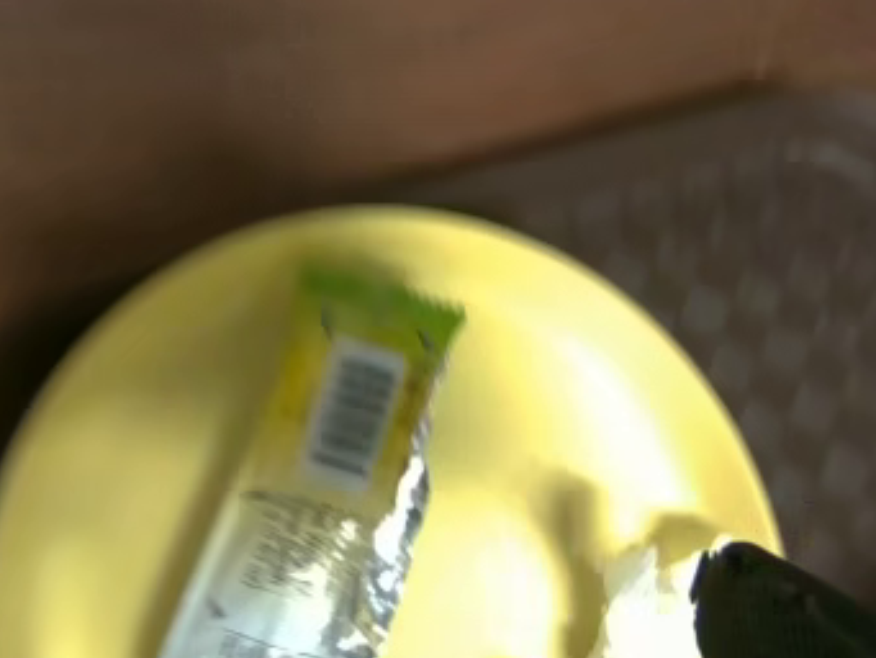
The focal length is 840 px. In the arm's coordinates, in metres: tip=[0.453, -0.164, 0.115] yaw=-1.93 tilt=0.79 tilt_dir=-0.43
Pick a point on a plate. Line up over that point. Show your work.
Plate: at (592, 463)
Spot straight below the gripper: (291, 590)
Gap right in the image ≈ 0.077 m
Gap up in the image ≈ 0.031 m
Image right, in the arm's axes = (cos(yaw), sin(yaw)) = (cos(-1.93), sin(-1.93)) = (-0.352, -0.936)
Image up, in the arm's axes = (-sin(yaw), cos(yaw)) = (0.936, -0.352)
Move = gap right × image right + gap up × image up = 0.077 × (-0.352, -0.936) + 0.031 × (0.936, -0.352) = (0.002, -0.083) m
New position = tip + move = (0.453, -0.164) + (0.002, -0.083) = (0.455, -0.247) m
Distance to move = √(0.002² + (-0.083)²) = 0.083 m
Lined up already (within 0.02 m)? 0.083 ≥ 0.02, so no
